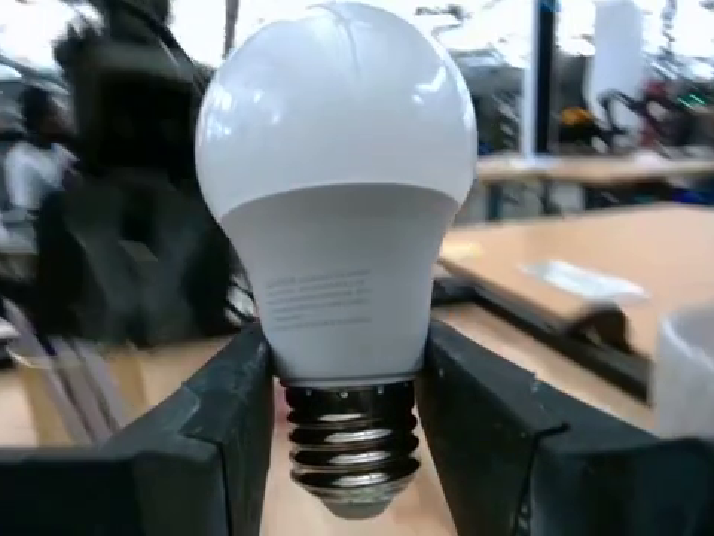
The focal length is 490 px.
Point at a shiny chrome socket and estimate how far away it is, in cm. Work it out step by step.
Pixel: (354, 441)
Edges: (290, 455), (415, 448)
Size in pixels = sqrt((415 - 290)^2 + (455 - 448)^2) = 125 px
Real size ≈ 2.4 cm
Depth = focal length * real size / size in pixels = 490 * 2.4 / 125 = 9.4 cm
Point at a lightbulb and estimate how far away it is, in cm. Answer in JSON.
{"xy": [335, 146], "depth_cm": 8.3}
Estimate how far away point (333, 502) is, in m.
0.09
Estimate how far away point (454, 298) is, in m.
0.62
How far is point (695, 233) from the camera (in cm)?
90.6
